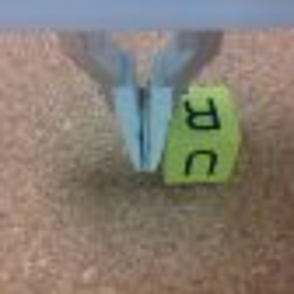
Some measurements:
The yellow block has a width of 32 millimeters.
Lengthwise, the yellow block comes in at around 45 millimeters.
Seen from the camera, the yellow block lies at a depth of 163 millimeters.
